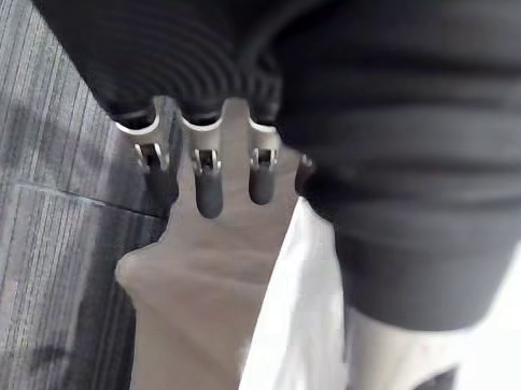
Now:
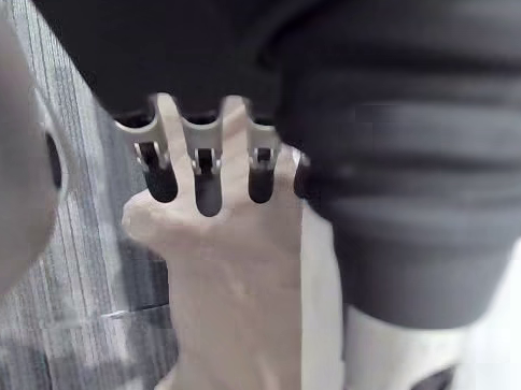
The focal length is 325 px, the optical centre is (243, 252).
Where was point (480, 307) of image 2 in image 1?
on the gripper
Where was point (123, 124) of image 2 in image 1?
on the gripper
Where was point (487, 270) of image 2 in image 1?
on the gripper
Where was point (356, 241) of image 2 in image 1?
on the gripper
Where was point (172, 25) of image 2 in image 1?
on the gripper
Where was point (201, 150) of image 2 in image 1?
on the gripper
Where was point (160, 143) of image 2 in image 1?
on the gripper
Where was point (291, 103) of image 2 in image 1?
on the gripper
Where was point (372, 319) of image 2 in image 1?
on the gripper
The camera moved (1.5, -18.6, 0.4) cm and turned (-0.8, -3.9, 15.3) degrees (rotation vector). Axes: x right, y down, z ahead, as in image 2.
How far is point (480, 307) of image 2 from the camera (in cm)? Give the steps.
Same point in image 1: it moves with the camera, so can't triangulate
Estimated depth ≈ 6.5 cm
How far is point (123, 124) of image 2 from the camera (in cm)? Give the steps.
Same point in image 1: it moves with the camera, so can't triangulate
Estimated depth ≈ 11.2 cm
